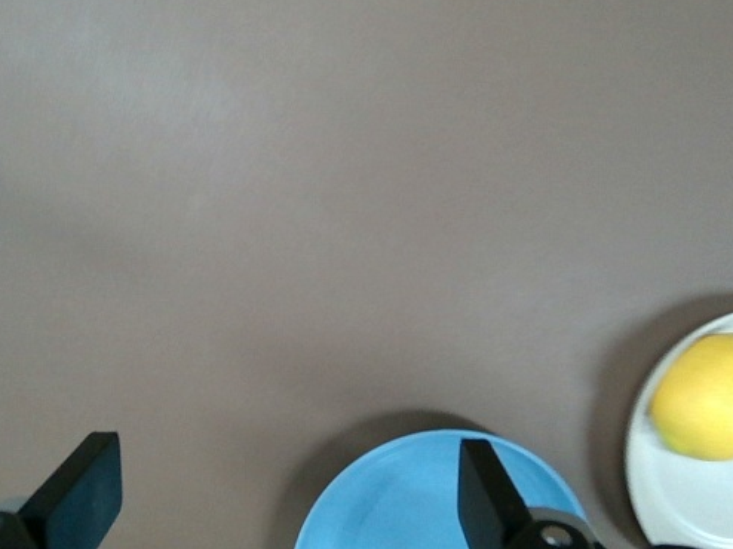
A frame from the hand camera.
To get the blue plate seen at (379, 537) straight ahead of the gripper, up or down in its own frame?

down

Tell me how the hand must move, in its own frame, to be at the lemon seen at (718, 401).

right: 24.2 cm, down: 4.3 cm and forward: 16.9 cm

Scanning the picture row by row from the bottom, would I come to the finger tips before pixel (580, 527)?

no

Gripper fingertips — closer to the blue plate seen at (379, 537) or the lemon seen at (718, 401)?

blue plate

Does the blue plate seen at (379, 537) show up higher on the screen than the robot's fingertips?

no

